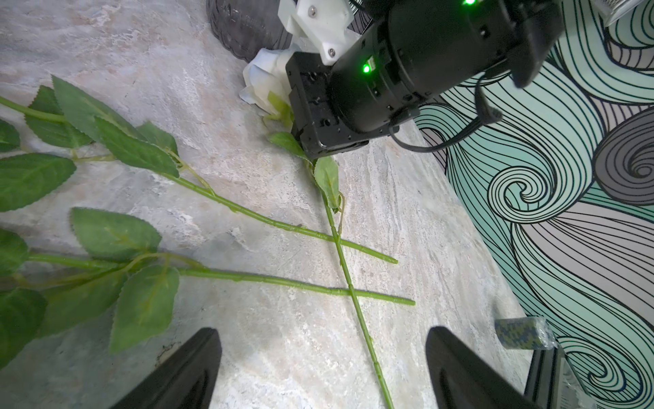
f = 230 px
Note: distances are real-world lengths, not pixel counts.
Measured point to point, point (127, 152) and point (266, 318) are 5.7 inches apart.
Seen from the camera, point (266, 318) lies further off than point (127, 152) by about 1.5 inches.
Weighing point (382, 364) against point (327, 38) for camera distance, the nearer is point (327, 38).
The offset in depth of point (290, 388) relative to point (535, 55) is 2.7 inches.
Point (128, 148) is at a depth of 5.7 inches.
